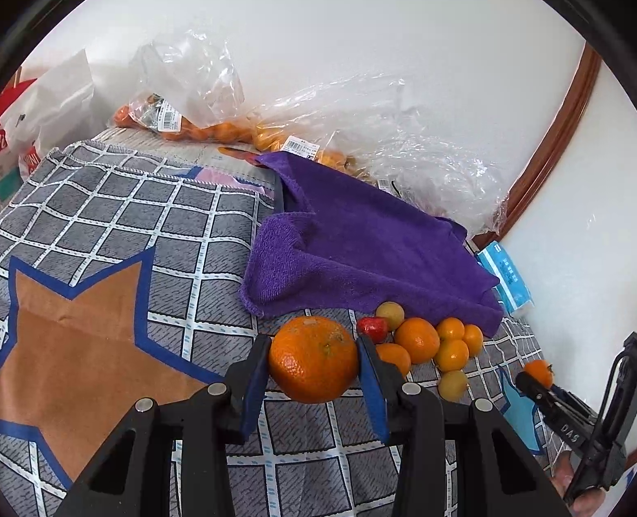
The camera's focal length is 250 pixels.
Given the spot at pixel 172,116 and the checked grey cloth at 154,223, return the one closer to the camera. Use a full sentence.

The nearer to the camera, of the spot at pixel 172,116 and the checked grey cloth at 154,223, is the checked grey cloth at 154,223.

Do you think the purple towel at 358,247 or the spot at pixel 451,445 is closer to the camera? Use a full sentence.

Between the purple towel at 358,247 and the spot at pixel 451,445, the one that comes first in depth is the spot at pixel 451,445.

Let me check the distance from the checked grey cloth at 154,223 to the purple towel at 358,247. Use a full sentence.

The segment joining the checked grey cloth at 154,223 and the purple towel at 358,247 has a length of 20.5 cm.

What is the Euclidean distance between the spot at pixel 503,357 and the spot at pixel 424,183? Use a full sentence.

From the spot at pixel 503,357 to the spot at pixel 424,183 it is 31.4 cm.

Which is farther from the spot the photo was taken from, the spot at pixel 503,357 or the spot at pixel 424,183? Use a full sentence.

Comparing the spot at pixel 424,183 and the spot at pixel 503,357, the more distant object is the spot at pixel 424,183.

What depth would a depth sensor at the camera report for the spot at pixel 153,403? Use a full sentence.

In this image, the depth of the spot at pixel 153,403 is roughly 5.8 cm.

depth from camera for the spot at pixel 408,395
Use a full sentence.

The distance from the camera to the spot at pixel 408,395 is 6.8 cm.

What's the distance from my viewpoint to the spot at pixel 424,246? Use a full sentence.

The camera is separated from the spot at pixel 424,246 by 36.8 cm.

